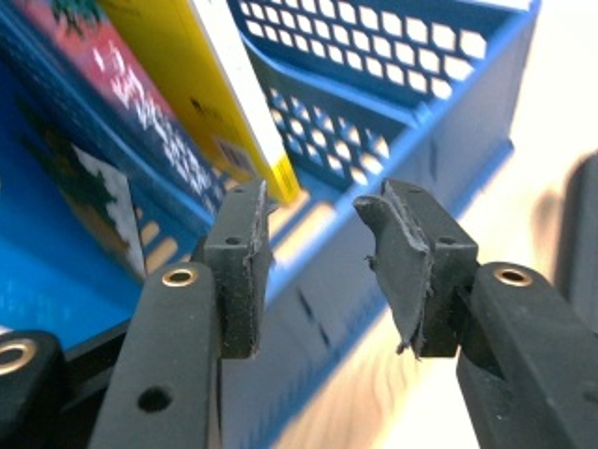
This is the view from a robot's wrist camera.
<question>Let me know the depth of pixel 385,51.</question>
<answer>Estimated at 26.3 cm.</answer>
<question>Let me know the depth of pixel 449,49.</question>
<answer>Estimated at 22.5 cm.</answer>
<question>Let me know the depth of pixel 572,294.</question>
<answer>Estimated at 15.9 cm.</answer>
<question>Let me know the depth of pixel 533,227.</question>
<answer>Estimated at 22.0 cm.</answer>
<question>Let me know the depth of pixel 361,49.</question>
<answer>Estimated at 27.4 cm.</answer>
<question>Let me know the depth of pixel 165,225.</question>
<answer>Estimated at 28.5 cm.</answer>
